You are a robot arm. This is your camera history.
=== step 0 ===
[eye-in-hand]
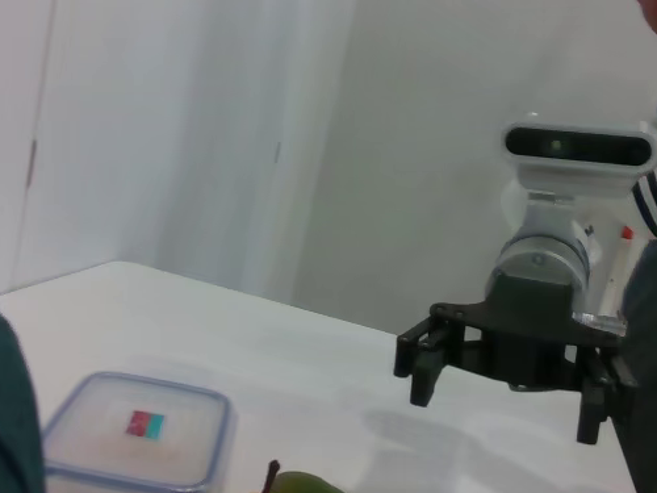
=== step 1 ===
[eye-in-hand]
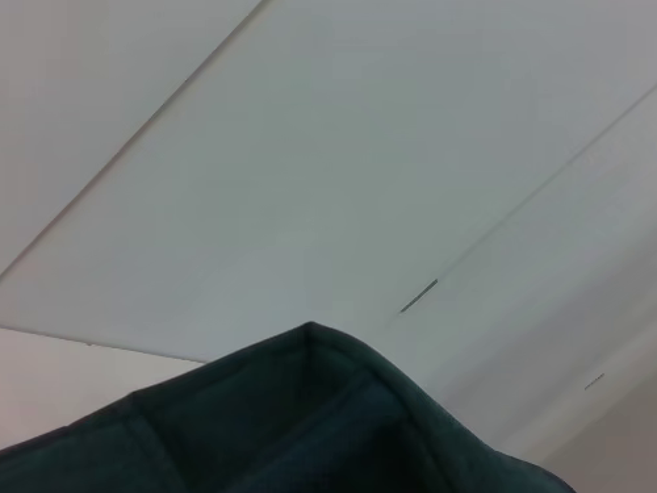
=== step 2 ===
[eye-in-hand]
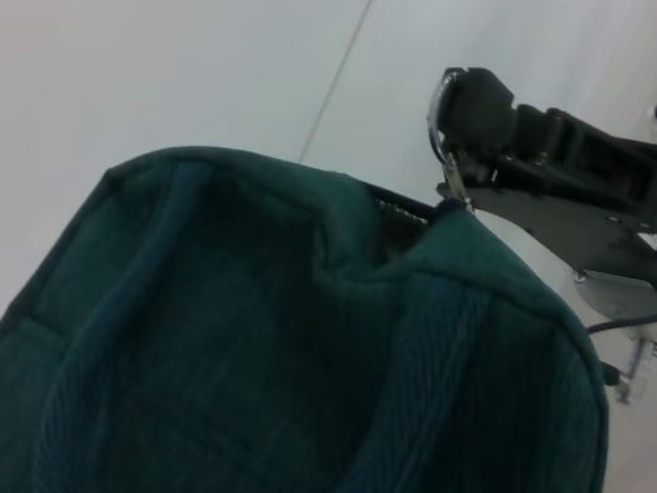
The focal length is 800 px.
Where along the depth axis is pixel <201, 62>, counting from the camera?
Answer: 0.58 metres
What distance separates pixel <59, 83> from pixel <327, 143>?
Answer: 0.31 metres
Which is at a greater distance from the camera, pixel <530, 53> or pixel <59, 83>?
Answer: pixel <530, 53>
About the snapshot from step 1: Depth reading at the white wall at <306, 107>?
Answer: 0.43 metres
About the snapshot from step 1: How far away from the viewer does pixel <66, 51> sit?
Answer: 0.33 metres
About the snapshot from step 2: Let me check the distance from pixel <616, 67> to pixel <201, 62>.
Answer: 0.99 metres
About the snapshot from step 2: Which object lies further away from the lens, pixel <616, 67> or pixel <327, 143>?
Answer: pixel <616, 67>
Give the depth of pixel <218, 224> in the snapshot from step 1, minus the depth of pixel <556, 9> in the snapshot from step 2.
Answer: -0.60 metres
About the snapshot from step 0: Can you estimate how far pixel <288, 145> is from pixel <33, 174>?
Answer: 0.73 metres
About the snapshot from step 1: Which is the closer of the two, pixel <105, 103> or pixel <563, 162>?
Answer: pixel <105, 103>
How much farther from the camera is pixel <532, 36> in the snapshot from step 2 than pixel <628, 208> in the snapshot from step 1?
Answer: 0.24 metres
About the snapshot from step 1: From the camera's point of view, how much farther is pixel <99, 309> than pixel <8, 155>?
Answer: 0.12 metres
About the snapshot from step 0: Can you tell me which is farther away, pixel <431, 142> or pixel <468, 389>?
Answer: pixel <431, 142>
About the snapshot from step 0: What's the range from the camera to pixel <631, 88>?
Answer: 1.64 metres
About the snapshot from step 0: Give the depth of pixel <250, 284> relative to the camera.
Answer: 1.44 metres
